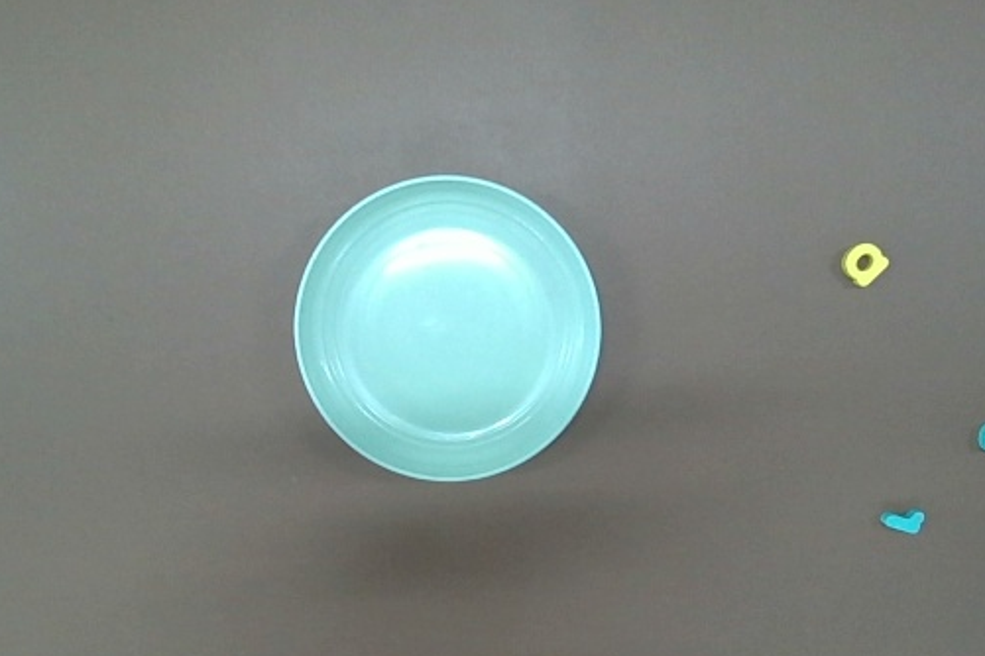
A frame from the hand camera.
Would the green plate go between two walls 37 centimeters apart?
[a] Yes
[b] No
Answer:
[a]
